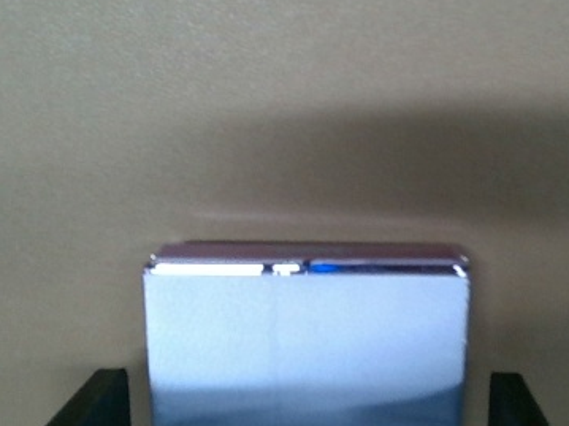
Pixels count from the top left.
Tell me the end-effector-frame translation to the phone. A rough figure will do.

0 in left, 1 in up and 1 in back.

